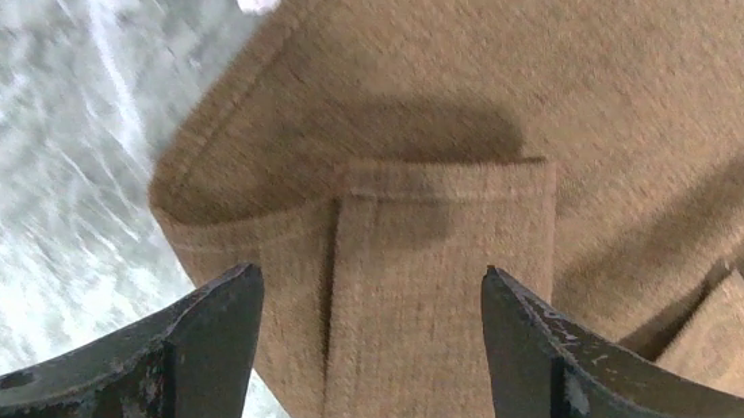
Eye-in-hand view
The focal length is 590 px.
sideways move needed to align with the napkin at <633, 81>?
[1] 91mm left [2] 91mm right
[2] 91mm right
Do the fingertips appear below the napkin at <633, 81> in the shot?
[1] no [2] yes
[2] yes
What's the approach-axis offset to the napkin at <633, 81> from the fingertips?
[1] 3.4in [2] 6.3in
[1] 3.4in
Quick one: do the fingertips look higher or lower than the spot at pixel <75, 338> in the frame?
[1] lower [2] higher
[2] higher
